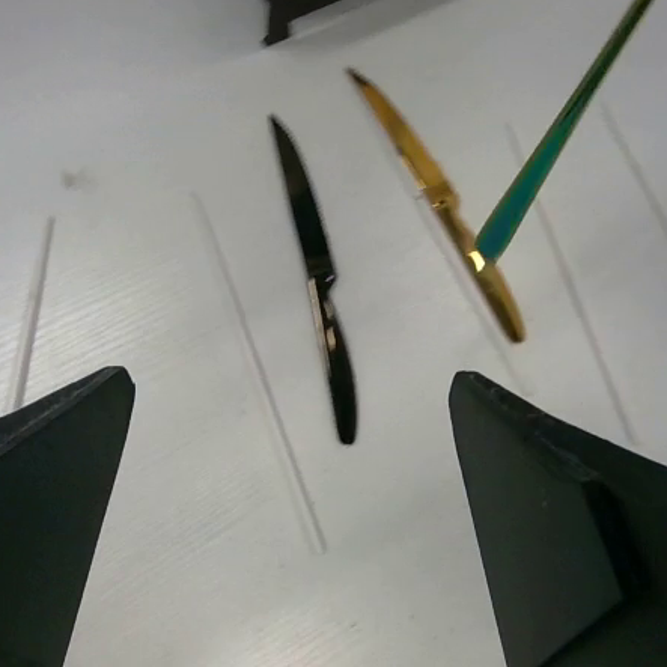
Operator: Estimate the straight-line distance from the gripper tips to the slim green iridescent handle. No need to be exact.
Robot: Around 0.34 meters to the slim green iridescent handle.
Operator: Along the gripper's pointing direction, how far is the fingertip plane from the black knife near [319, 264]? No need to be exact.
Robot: About 0.18 meters, forward only.
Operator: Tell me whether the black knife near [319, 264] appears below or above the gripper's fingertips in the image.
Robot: The black knife near [319, 264] appears above the gripper's fingertips in the image.
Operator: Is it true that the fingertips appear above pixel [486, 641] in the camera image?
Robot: Yes.
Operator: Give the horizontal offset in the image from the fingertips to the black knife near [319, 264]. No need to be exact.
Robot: From here, 0.01 meters right.
